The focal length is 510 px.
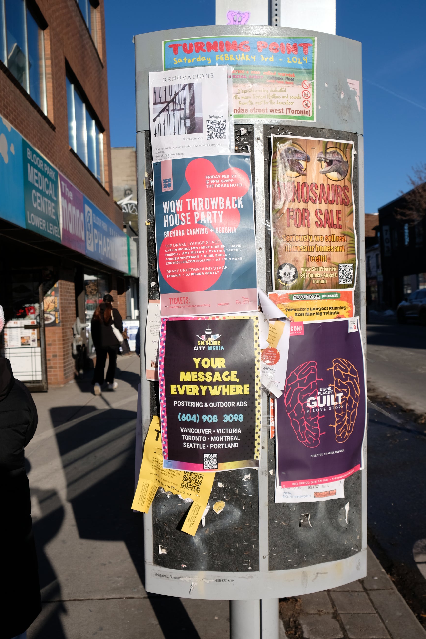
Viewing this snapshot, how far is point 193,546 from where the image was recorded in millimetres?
2178

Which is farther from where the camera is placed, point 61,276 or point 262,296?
point 61,276

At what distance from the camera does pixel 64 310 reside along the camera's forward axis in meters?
11.2

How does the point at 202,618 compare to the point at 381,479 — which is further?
the point at 381,479

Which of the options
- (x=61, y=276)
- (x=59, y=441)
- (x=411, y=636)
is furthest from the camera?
(x=61, y=276)

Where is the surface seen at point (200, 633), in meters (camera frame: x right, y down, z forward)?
(-0.08, 1.83, 3.04)

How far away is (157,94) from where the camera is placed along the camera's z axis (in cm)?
211

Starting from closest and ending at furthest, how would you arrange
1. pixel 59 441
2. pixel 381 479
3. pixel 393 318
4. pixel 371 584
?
pixel 371 584
pixel 381 479
pixel 59 441
pixel 393 318

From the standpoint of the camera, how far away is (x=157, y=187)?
214 centimetres

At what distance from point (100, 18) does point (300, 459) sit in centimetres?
1764

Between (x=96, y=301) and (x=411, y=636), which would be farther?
(x=96, y=301)

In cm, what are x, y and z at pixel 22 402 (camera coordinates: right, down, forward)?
(-81, 35, 218)

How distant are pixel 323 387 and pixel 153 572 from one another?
1081mm

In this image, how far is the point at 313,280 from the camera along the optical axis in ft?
7.11

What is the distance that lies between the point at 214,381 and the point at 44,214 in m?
7.11

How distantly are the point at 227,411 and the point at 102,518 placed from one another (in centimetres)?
298

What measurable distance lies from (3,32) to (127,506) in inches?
307

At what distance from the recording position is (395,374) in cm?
1215

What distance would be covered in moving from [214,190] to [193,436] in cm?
101

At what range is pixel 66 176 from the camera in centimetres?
1131

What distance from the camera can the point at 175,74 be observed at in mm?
2079

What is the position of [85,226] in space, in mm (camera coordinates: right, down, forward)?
(-2899, -2116, 11575)

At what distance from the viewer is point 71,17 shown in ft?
40.1
